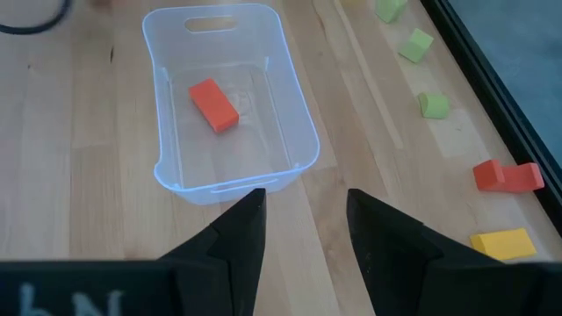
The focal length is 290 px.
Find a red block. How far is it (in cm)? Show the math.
Pixel: (515, 179)
Opposite edges: (507, 191), (509, 166)
Size in pixels = √((509 − 507)² + (191 − 166)²) = 25 px
True size ≈ 3.1 cm
Distance = focal length × true size ÷ size in pixels = 290 × 3.1 ÷ 25 = 36.0 cm
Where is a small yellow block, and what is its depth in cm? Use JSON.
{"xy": [506, 245], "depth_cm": 31.0}
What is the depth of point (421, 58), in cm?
42.8
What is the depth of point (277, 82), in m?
0.354
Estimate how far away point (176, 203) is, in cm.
29.4
